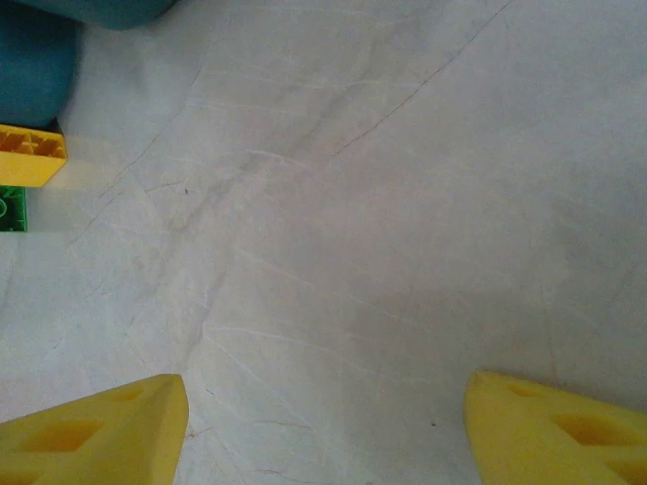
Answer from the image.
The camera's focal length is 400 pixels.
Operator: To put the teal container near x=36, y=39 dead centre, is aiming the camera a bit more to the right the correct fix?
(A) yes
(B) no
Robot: (B) no
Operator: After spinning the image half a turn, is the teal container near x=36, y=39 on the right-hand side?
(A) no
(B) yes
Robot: (B) yes
